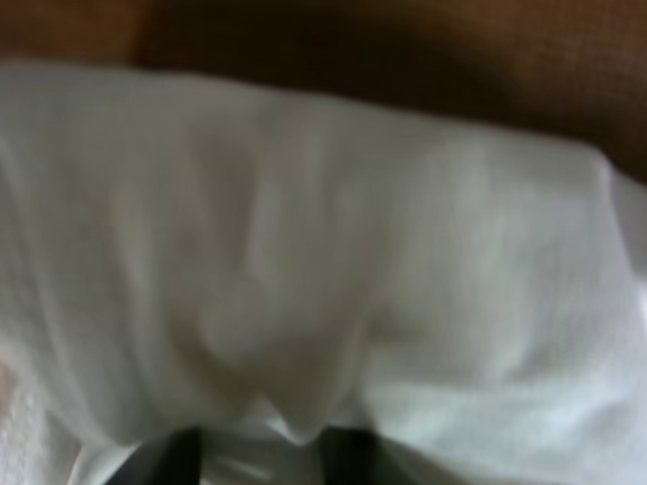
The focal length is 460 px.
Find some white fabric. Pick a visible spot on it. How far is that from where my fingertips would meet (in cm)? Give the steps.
Where the fingertips would meet: pixel (261, 422), depth: about 9.5 cm
White fabric: pixel (278, 287), depth: about 8.3 cm
Forward = object depth - fingertip depth = 8.3 - 9.5 = -1.2 cm
Right of the fingertips: about 0.3 cm
Down from the fingertips: about -2.8 cm
Straight-line distance = sqrt(forward^2 + right^2 + down^2) = sqrt((-1.2)^2 + 0.3^2 + (-2.8)^2) = 3.1 cm
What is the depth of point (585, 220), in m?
0.081
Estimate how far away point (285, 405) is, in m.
0.086
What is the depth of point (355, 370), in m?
0.085
